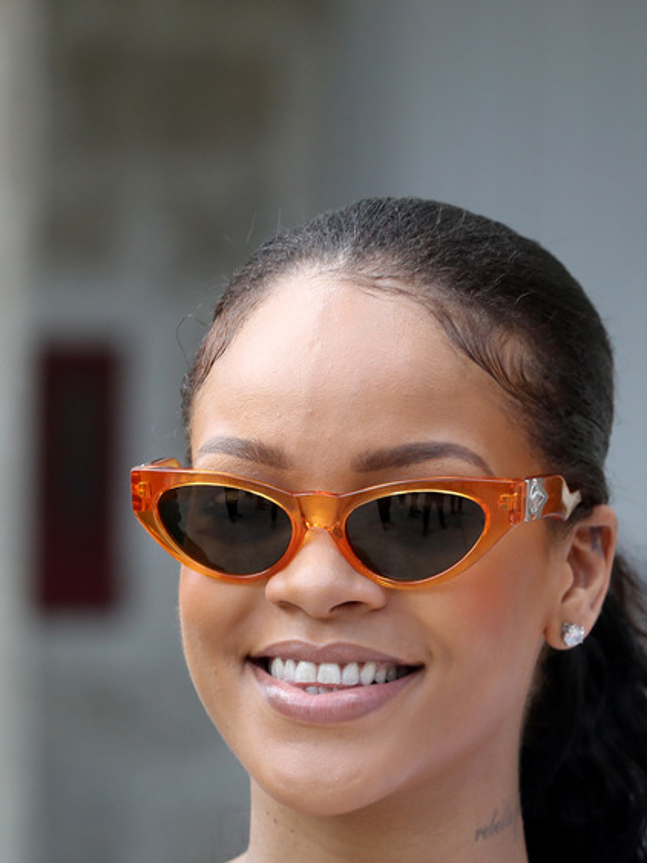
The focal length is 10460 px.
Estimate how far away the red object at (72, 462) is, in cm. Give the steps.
Edges: (77, 342), (77, 611)
Actual span ≈ 12.6 cm
Span in pixels = 611 - 342 = 269 px
Distance = focal length * actual span / span in pixels = 10460 * 12.6 / 269 = 489.9 cm
